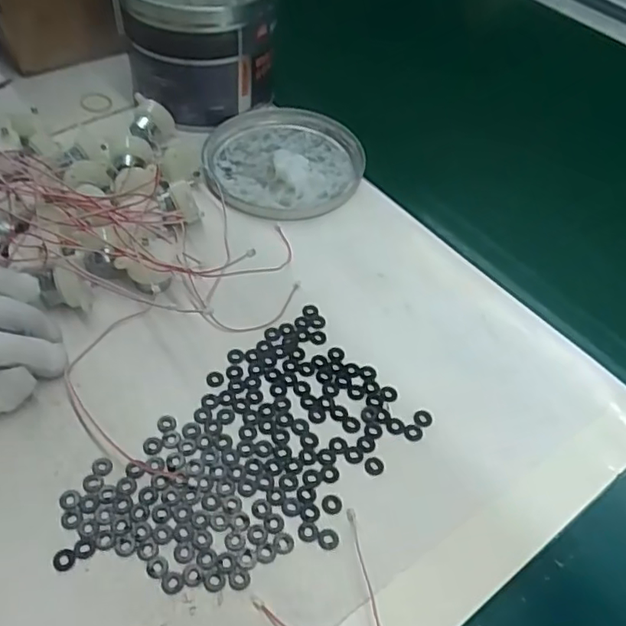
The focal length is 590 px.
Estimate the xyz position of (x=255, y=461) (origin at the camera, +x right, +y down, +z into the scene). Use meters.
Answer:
(-0.032, 0.083, 0.322)

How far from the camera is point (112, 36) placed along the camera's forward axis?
55.9 cm

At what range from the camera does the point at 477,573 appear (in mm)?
295

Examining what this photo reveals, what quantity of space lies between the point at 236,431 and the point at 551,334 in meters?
0.219

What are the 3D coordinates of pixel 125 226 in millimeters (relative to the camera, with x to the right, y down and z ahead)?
(-123, -56, 381)

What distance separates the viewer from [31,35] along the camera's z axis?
0.541 meters

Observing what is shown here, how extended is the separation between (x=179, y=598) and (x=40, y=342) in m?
0.167

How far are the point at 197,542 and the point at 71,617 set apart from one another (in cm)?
6.6

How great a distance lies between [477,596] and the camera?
0.946ft

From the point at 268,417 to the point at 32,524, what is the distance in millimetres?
138

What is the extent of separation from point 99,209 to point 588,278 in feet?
3.304

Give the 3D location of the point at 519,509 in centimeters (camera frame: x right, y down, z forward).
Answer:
(11.1, 10.6, 32.0)

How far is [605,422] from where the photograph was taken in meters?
0.360

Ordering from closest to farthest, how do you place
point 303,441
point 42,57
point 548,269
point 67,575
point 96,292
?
1. point 67,575
2. point 303,441
3. point 96,292
4. point 42,57
5. point 548,269

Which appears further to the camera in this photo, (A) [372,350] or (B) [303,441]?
(A) [372,350]

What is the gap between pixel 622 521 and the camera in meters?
0.323

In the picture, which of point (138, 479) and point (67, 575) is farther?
point (138, 479)

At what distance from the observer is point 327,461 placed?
326 mm

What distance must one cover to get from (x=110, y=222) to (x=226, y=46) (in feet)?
0.612

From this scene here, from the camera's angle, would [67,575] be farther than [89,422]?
No

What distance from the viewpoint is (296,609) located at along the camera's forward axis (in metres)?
0.275

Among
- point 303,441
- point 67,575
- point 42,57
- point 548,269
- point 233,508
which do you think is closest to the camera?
point 67,575

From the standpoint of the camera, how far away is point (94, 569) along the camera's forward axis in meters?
0.274
